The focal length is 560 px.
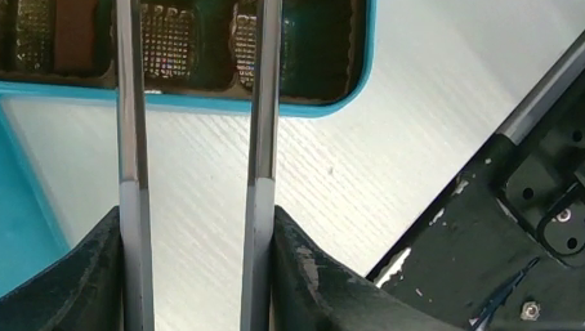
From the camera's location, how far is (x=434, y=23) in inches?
11.30

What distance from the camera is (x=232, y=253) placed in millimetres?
266

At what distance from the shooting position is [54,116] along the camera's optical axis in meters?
0.230

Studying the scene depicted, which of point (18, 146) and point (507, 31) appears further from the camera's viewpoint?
point (507, 31)

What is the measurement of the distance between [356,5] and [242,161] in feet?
0.315

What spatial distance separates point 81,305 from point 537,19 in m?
0.293

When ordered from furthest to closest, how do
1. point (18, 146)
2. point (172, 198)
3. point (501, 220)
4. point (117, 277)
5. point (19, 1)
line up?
point (501, 220) → point (172, 198) → point (18, 146) → point (19, 1) → point (117, 277)

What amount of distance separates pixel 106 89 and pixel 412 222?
0.595 feet

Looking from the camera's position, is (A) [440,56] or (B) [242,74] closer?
(B) [242,74]

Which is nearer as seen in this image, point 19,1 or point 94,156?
point 19,1

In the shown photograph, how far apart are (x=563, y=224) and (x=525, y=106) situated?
65 millimetres

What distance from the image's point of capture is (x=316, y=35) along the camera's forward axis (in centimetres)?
20.1

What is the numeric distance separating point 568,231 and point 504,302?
0.050 meters

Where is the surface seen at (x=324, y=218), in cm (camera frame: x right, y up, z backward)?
(1.4, -2.6, -28.0)

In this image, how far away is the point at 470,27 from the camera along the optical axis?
0.294m

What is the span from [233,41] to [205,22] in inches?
0.53

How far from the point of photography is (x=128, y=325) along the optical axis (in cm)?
11.2

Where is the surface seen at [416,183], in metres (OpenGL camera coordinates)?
(0.061, -0.009, -0.296)

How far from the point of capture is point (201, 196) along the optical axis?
0.844ft

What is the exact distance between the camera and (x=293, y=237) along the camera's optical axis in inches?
4.58

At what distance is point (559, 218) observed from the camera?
1.012 ft

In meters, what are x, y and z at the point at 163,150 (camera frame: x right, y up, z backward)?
(-0.059, 0.007, -0.248)

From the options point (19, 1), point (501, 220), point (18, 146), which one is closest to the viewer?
point (19, 1)
